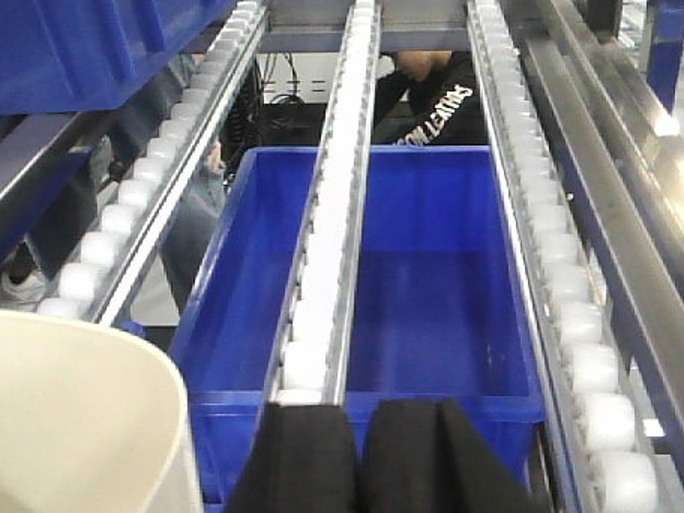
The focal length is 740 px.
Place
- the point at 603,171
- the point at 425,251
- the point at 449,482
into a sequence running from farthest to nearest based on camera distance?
1. the point at 425,251
2. the point at 603,171
3. the point at 449,482

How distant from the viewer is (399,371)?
91.6cm

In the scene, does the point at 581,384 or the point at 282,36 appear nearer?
the point at 581,384

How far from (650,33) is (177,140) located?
1.911ft

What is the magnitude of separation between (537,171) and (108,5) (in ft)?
1.10

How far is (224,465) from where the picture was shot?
29.59 inches

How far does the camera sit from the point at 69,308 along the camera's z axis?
442 mm

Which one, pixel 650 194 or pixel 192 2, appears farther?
pixel 192 2

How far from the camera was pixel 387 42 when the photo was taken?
3.215ft

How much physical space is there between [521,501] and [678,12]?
86.5 cm

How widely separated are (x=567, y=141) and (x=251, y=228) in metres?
0.51

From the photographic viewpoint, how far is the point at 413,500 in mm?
92

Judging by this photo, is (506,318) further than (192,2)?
Yes

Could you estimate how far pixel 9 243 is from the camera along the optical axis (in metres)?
0.51

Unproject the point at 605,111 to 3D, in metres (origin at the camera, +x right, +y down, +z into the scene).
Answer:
(0.211, -0.116, 0.593)

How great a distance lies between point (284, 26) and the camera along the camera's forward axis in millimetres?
1010

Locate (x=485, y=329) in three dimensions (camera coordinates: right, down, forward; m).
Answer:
(0.186, 0.094, 0.960)

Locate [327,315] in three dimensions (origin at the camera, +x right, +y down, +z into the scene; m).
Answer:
(-0.008, 0.034, 0.434)

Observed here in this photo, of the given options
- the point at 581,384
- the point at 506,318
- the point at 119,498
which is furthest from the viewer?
the point at 506,318

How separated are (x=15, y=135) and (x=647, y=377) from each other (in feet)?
1.55

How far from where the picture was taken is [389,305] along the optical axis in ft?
3.33

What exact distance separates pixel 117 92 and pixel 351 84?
241mm

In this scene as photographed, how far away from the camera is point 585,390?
0.34 m
